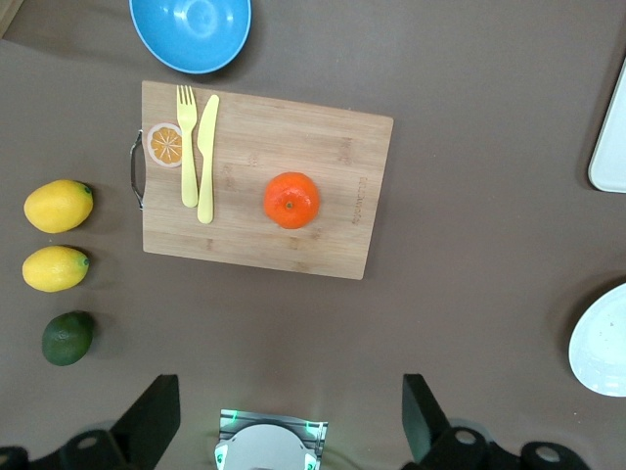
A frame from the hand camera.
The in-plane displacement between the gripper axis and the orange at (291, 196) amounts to 0.02 meters left and 0.09 meters up.
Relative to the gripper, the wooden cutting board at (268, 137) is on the left.
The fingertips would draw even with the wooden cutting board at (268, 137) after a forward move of 0.36 meters.
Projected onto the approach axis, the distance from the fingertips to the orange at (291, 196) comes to 0.32 meters.
